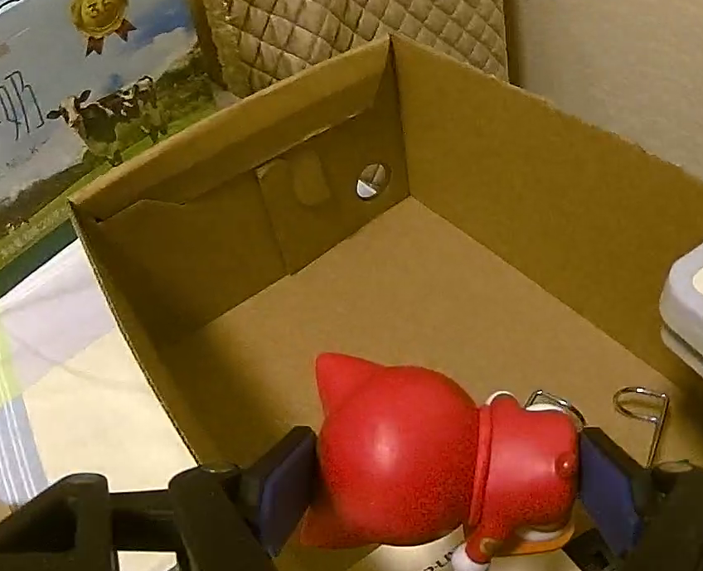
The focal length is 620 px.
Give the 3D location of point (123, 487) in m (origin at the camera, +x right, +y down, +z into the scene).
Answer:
(-0.132, 0.112, 0.320)

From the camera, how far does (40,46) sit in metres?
0.38

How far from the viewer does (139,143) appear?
477 millimetres

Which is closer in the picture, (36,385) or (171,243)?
(171,243)

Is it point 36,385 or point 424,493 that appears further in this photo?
point 36,385

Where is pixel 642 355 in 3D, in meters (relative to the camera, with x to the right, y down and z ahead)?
(0.159, 0.039, 0.312)

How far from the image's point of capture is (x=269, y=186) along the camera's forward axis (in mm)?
353

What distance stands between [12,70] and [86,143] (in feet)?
0.29

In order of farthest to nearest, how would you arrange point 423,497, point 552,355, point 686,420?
point 552,355 → point 686,420 → point 423,497

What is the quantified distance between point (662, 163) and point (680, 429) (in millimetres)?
143

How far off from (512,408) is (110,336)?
1.078 feet

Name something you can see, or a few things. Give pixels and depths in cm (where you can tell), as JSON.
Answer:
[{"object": "blue milk carton", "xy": [16, 112], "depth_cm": 38.9}, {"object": "wire clip", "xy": [642, 401]}, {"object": "glossy red plastic cat-eared figurine", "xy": [438, 468], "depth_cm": 12.8}, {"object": "open brown cardboard box", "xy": [546, 161], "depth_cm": 29.7}]

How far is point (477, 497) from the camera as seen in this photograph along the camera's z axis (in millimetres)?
129

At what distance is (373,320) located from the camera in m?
0.37

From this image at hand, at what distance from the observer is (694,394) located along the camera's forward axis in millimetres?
288

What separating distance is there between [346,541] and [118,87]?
1.342 feet

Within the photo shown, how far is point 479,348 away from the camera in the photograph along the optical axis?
1.125ft

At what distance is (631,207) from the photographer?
26.3 centimetres
